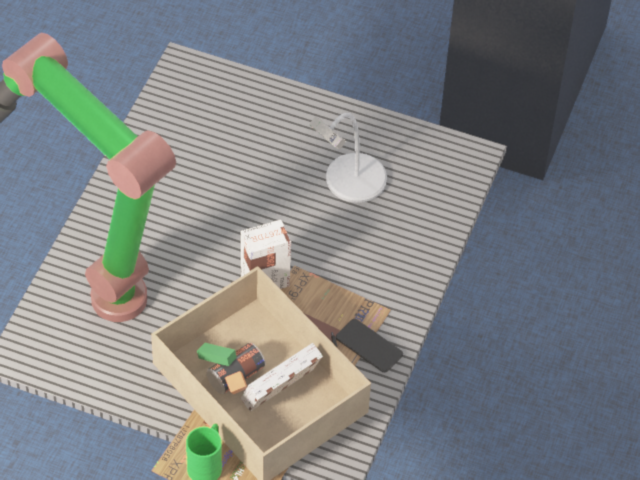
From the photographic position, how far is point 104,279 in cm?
470.1

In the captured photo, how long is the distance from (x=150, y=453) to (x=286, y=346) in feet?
3.03

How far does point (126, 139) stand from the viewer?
171.33 inches

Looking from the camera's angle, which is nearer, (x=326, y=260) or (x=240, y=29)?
(x=326, y=260)

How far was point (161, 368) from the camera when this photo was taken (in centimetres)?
471.8

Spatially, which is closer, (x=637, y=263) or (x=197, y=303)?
(x=197, y=303)

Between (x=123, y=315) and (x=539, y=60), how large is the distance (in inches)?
62.11

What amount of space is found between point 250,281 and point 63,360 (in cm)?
45.9

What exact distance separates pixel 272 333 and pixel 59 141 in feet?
5.30

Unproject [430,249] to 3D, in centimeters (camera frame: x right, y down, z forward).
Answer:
(26.1, 2.2, 496.6)

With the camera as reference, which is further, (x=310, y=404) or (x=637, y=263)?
(x=637, y=263)

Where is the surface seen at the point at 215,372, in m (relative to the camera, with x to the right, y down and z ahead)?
(-0.232, 0.294, 4.657)

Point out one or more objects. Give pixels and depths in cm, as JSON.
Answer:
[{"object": "mug", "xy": [204, 453], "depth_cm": 460.3}, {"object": "block", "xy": [216, 354], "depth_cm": 466.7}]

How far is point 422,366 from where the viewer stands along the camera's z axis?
575.4cm

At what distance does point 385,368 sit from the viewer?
4.75m

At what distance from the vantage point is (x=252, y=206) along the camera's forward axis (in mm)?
5027

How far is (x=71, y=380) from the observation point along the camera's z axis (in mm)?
4718

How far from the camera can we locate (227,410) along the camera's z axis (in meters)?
4.68
